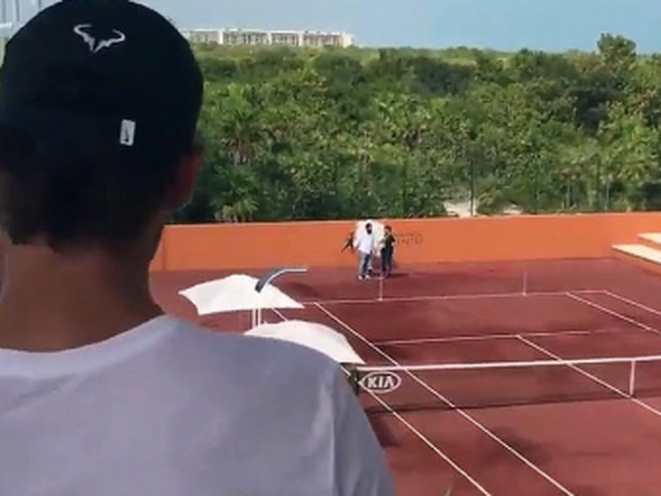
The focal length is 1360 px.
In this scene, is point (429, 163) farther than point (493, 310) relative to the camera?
Yes

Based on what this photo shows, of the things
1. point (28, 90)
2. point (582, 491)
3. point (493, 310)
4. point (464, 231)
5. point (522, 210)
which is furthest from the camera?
point (522, 210)

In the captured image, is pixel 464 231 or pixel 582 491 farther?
pixel 464 231

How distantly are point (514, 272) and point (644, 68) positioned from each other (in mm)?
19633

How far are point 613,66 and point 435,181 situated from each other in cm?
1533

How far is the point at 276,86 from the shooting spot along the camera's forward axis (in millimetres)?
38628

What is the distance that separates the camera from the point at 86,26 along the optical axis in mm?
1282

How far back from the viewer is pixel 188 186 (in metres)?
1.39

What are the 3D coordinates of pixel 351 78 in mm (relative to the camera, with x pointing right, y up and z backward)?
(694, 5491, -44181)

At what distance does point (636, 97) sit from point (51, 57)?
1717 inches

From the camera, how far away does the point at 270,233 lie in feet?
87.0

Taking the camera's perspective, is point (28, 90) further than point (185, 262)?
No

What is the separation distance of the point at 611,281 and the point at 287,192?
8.40 m

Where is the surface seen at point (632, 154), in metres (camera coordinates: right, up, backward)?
(7.29, 2.27, -32.44)

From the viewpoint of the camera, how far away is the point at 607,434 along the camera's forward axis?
46.7ft

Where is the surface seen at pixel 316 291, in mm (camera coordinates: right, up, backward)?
(-235, -769, -24120)

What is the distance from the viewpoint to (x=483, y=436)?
1407 centimetres

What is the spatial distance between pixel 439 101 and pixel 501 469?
2502 cm

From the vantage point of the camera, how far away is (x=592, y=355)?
1878cm

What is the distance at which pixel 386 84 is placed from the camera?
147 ft

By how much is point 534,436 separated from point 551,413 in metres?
1.01

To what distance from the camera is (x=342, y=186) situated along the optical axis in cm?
3102

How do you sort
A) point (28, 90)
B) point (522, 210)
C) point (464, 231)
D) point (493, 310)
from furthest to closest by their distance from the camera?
1. point (522, 210)
2. point (464, 231)
3. point (493, 310)
4. point (28, 90)
